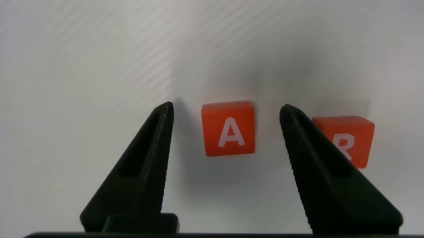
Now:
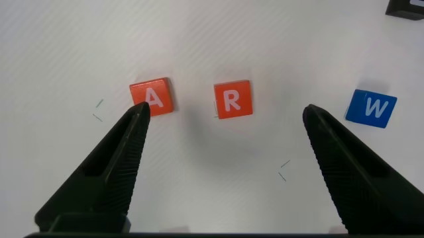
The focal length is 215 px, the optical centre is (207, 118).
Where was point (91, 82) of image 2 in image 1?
[142, 94]
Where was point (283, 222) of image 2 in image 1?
out of view
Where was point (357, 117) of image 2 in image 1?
out of view
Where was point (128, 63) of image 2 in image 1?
[199, 73]
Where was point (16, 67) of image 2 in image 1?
[40, 62]
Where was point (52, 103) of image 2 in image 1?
[85, 116]
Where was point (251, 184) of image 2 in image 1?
out of view
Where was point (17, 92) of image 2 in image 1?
[39, 96]
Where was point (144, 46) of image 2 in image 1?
[226, 52]
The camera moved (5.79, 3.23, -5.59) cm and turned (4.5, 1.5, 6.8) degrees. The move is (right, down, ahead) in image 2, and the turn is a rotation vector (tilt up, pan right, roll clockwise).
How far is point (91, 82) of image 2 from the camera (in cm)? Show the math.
Same point in image 1: (142, 94)
Lens distortion: small
Without the rotation = (142, 94) rotated by (-4.5, -1.5, -6.8) degrees = (135, 119)
Disparity in x = 135 − 91 = 44 px
Pixels from centre = 135 − 207 = -72 px
Depth = (focal length × move right − pixels from centre × move ahead) ÷ disparity = (215 × 5.79 − (-72) × (-5.59)) ÷ 44 = (1244.85 − 402.48) ÷ 44 = 842.37 ÷ 44 = 19.1 cm
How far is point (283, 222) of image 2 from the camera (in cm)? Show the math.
Same point in image 1: out of view, so can't triangulate
Depth ≈ 22.7 cm
